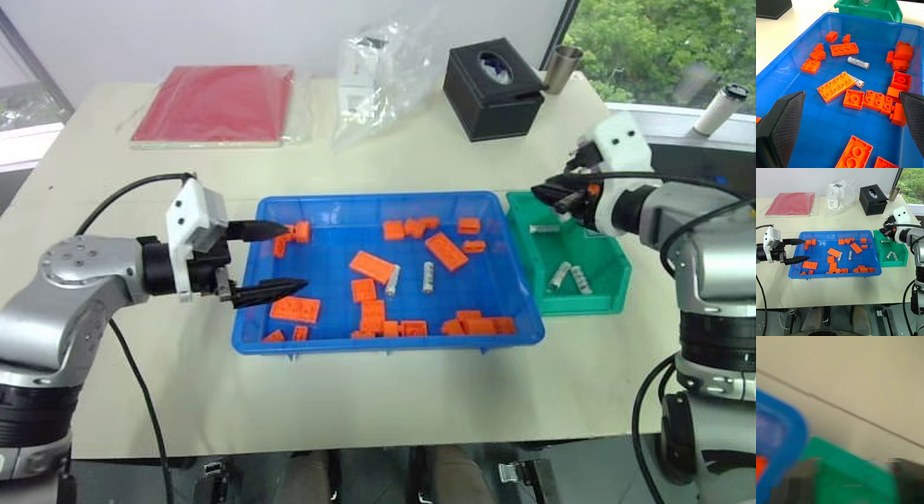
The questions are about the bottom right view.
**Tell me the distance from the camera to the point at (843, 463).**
16 centimetres, roughly.

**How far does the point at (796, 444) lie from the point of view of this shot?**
Somewhere near 18 centimetres.

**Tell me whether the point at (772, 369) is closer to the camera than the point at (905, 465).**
no

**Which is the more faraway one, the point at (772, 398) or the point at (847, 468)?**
That would be the point at (772, 398).

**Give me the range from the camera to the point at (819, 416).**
25 centimetres from the camera.

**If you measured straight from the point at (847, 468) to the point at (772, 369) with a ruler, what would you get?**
Around 14 centimetres.

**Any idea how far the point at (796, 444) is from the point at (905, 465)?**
Best guess: 10 centimetres.

